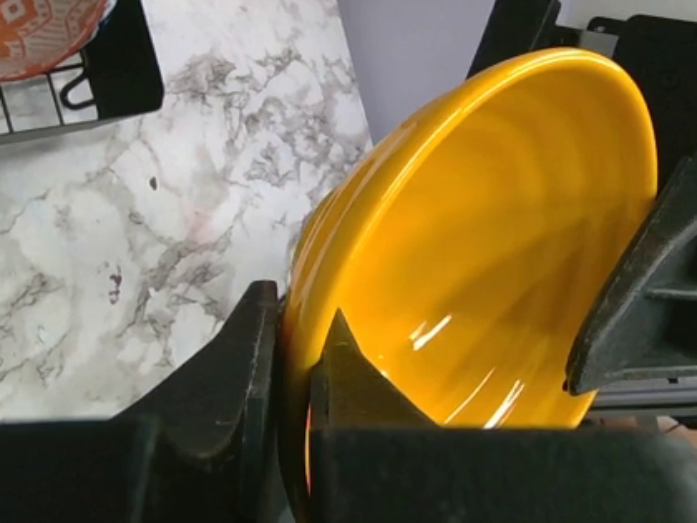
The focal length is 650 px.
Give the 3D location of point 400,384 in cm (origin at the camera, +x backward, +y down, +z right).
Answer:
(-17.9, 3.3, 1.4)

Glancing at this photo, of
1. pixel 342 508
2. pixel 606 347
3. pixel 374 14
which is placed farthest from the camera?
pixel 374 14

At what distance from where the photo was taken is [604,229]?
0.589ft

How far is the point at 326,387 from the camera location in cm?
9.3

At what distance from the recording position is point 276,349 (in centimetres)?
11.1

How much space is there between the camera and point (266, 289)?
0.134 m

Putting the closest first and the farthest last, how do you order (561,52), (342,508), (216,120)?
(342,508) → (561,52) → (216,120)

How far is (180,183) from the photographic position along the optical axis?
1.568 ft

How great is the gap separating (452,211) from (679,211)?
0.059 metres

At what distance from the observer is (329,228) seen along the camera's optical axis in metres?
0.111

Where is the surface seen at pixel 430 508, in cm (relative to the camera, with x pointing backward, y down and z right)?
(-3.2, 1.2, 0.4)

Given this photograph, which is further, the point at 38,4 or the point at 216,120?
the point at 216,120

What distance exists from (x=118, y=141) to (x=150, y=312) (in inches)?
4.55

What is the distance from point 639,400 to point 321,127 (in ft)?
1.681

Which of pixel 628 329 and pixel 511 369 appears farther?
pixel 511 369

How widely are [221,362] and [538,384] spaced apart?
0.120 m

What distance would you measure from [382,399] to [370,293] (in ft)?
0.250

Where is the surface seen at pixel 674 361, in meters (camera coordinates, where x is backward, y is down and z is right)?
(-0.195, 0.029, 0.097)

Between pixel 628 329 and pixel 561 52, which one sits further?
pixel 628 329

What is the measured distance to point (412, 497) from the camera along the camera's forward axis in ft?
0.107

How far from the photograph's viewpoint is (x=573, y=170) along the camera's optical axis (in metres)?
0.169

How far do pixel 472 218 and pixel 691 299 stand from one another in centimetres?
7.2

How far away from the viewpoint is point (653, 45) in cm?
20.8
